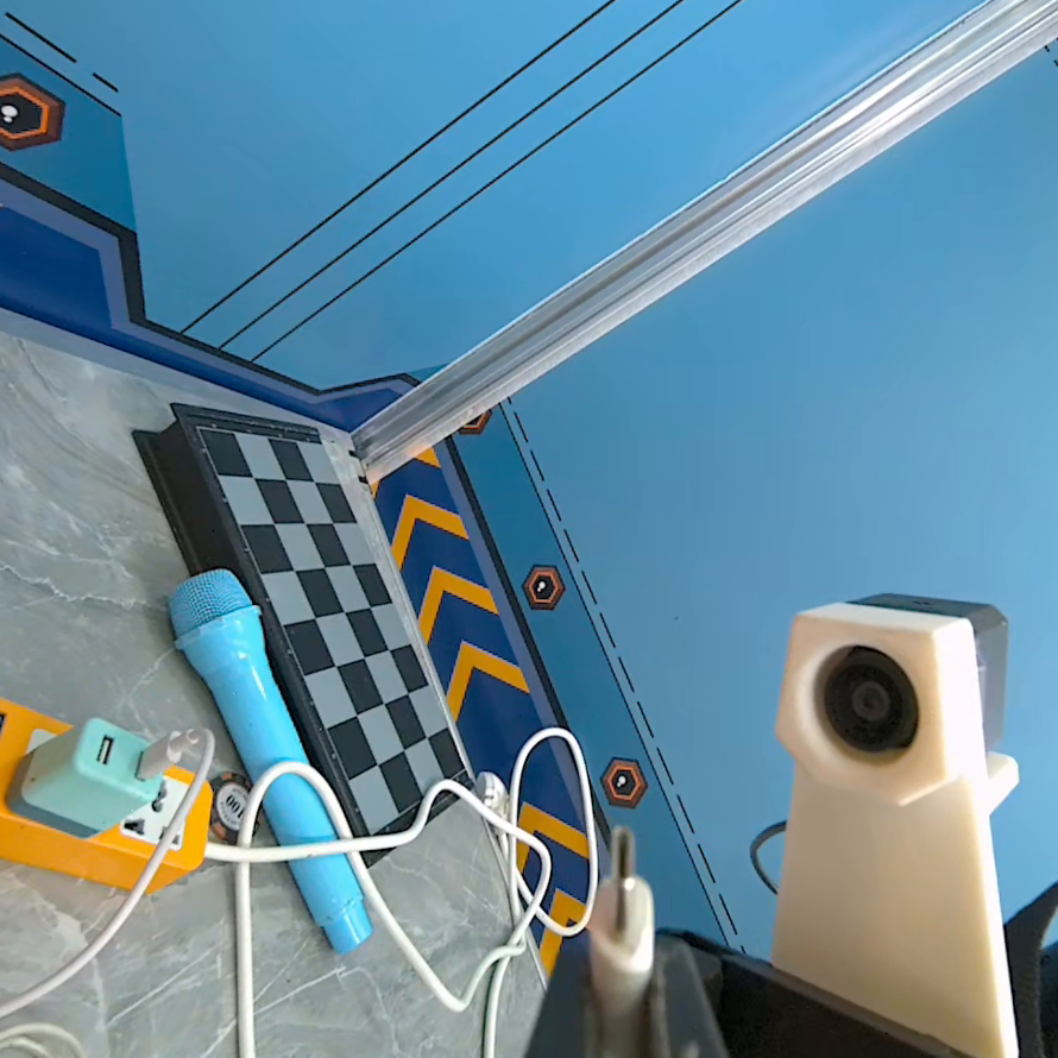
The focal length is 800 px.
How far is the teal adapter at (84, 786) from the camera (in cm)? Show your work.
Actual size ≈ 4.6 cm
Edge pixels: (58, 735), (107, 829)
Size in the image = √((107 - 58)² + (829 - 735)²) = 106 px
Depth = focal length · actual size / size in the image = 800 · 4.6 / 106 = 34.7 cm
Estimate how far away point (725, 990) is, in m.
0.164
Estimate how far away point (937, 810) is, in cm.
15.3
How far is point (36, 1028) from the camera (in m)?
0.339
